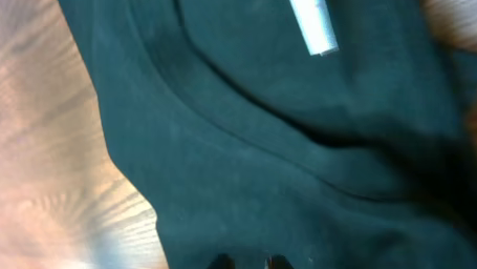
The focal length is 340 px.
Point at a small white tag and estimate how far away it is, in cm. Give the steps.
Pixel: (311, 12)
Endpoints: (296, 17), (326, 7)
Size in the image = √((326 - 296)² + (17 - 7)²) = 32 px
Actual size ≈ 1.3 cm
Distance = focal length × actual size / size in the image = 340 × 1.3 / 32 = 13.8 cm
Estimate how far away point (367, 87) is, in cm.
13.2
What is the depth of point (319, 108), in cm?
14.6
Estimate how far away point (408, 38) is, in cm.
12.2
